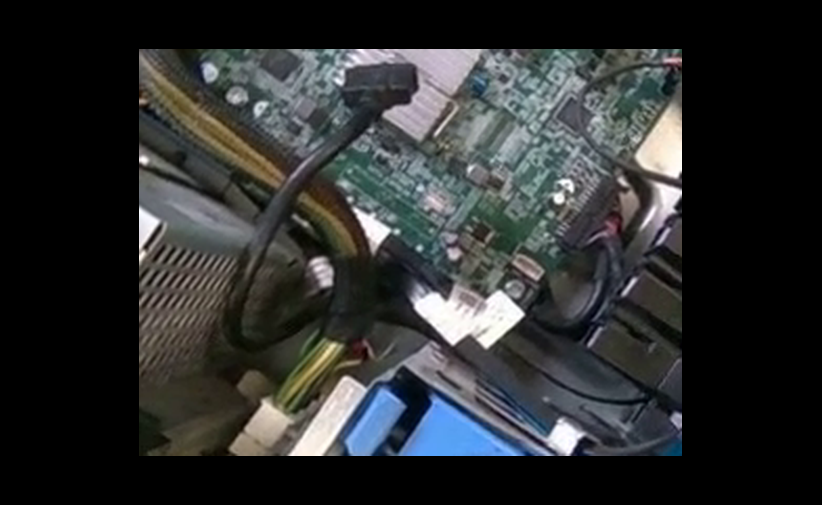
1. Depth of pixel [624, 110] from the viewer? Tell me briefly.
Estimated at 34.0 cm.
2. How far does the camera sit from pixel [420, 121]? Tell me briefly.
It's roughly 33.7 cm from the lens.
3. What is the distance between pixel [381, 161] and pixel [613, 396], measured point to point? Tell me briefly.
Looks like 13.5 cm.
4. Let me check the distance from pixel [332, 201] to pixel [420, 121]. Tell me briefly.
That's roughly 8.1 cm.
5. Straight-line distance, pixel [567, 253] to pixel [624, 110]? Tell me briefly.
It's about 6.4 cm.
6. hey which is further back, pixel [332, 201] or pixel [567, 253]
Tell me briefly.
Pixel [567, 253] sits farther back.
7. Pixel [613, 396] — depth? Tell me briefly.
Somewhere near 33.2 cm.
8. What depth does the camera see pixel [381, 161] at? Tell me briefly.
I'd say 34.3 cm.
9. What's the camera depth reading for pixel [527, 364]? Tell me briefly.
34.3 cm, roughly.
